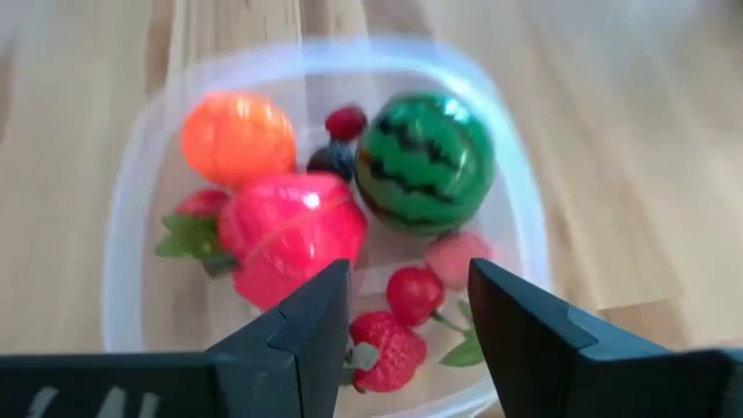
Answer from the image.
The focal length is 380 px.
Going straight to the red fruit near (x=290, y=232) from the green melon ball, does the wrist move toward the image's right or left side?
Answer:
left
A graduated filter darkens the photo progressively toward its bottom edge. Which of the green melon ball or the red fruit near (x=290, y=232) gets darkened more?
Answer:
the red fruit
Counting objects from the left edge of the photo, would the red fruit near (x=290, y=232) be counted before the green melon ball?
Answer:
yes
